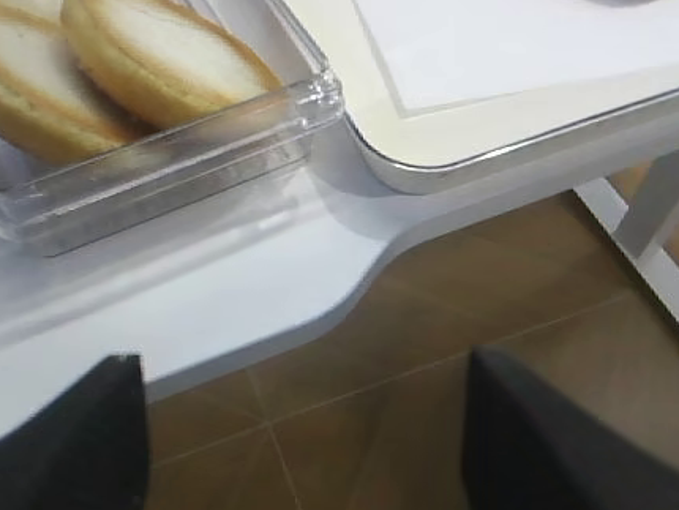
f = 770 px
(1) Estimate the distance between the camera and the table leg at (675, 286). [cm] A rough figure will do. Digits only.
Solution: 126
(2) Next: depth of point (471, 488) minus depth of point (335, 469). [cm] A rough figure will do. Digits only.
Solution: -96
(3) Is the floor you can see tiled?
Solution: Yes, it's tiled.
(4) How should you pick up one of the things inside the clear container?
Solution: Grip it gently by its sides, since it looks like a soft baked good that could be crushed.
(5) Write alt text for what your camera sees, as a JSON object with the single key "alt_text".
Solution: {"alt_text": "Golden-brown baked goods in a clear container beside a cream tray on a white table, above a brown tiled floor."}
